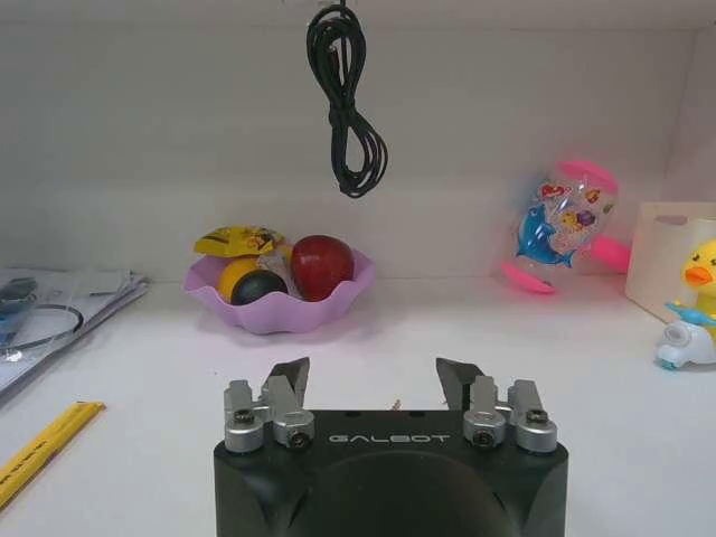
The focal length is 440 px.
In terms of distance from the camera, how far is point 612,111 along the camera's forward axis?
574 millimetres

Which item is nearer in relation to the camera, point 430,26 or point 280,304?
point 280,304

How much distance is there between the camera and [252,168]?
1.898 feet

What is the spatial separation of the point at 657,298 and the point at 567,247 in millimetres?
113

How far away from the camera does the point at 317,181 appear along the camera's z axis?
0.588 meters

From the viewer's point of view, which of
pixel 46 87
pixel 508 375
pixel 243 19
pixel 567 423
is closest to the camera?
pixel 567 423

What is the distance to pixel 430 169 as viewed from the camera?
1.935 feet

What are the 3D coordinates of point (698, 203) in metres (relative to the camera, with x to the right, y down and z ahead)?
(0.423, -0.085, 0.530)

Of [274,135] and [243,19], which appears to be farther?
[274,135]

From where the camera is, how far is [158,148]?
0.565 metres

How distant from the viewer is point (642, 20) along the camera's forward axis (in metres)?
0.494

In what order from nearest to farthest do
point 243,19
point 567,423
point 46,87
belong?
1. point 567,423
2. point 243,19
3. point 46,87

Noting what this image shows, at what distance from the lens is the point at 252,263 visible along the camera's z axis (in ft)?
1.661

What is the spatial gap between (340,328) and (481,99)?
34.6cm

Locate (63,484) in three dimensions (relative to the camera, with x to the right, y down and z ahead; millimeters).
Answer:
(-179, 132, 269)

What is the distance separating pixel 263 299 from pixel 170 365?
0.344 feet

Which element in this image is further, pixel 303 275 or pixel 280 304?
pixel 303 275

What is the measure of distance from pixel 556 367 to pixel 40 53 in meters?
0.675

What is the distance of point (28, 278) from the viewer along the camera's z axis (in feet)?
1.776

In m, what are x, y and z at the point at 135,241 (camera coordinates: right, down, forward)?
(-0.301, -0.043, 0.605)

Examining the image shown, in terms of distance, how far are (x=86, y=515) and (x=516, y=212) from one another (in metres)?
0.576

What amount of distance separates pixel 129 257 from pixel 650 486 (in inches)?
24.55

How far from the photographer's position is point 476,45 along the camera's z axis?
0.541 meters
